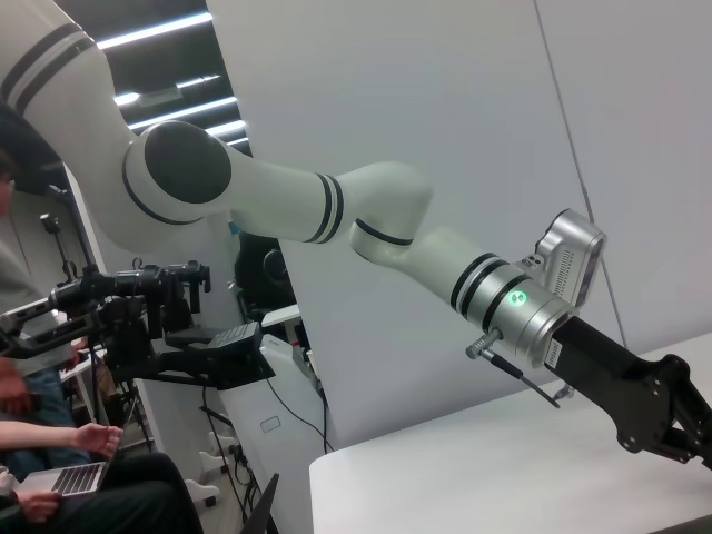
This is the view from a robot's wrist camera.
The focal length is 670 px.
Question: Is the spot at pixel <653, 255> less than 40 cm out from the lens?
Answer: No.

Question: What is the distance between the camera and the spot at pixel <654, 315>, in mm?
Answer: 911 mm.

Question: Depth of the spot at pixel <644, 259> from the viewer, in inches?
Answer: Approximately 35.6 in.

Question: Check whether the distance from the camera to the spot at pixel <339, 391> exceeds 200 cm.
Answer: No.

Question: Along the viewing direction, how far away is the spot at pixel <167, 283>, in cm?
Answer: Somewhere near 182.8 cm.

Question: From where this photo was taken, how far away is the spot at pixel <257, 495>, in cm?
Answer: Maybe 197.3 cm.

